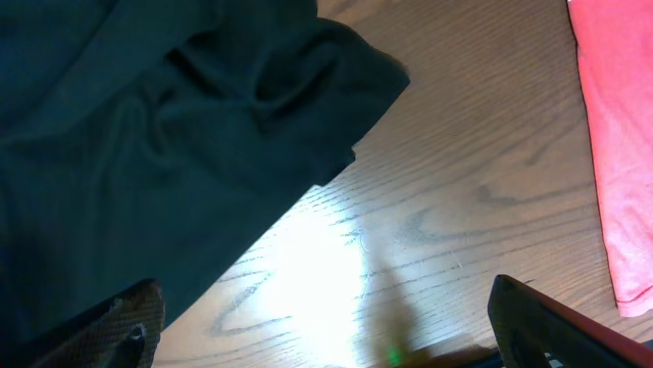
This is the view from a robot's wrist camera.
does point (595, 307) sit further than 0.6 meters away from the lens No
